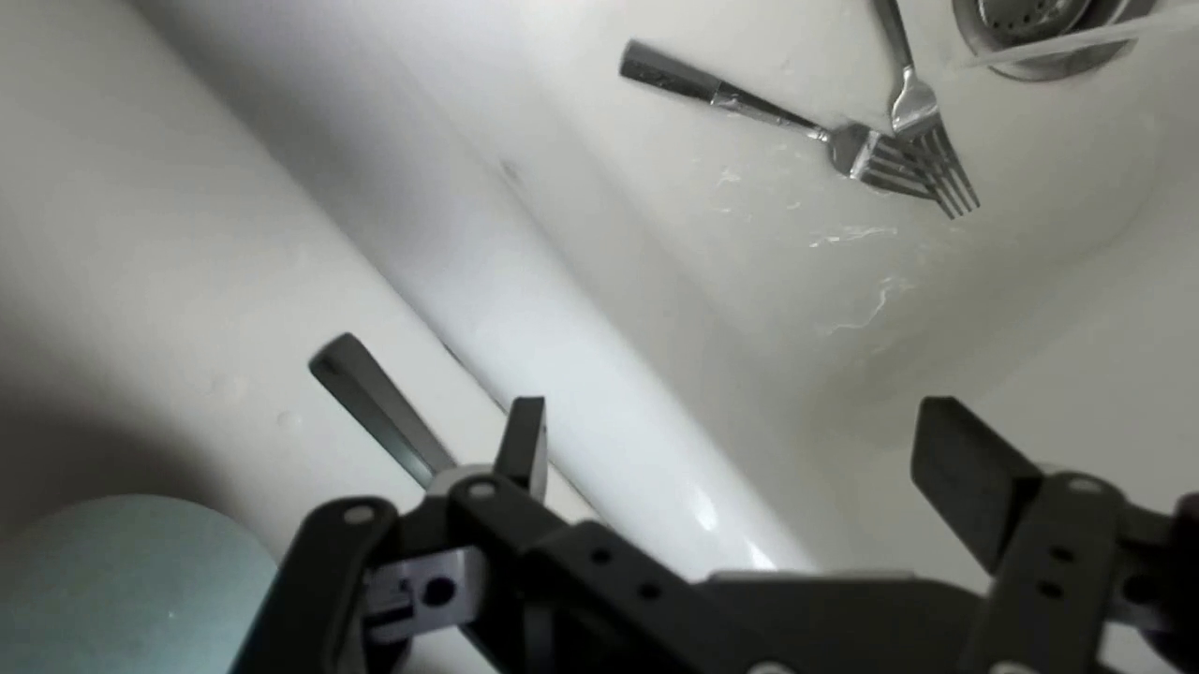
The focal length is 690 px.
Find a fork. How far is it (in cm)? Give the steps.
Location: (918, 124)
Edge pixels: (891, 118), (936, 100)
Span in the image = √((936 − 891)² + (118 − 100)²) = 48 px
Physical span ≈ 2.6 cm
Distance from the camera = focal length × physical span / span in the image = 690 × 2.6 / 48 = 37.4 cm
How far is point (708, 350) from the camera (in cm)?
36.5
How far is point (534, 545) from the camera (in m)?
0.09
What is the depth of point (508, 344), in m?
0.21
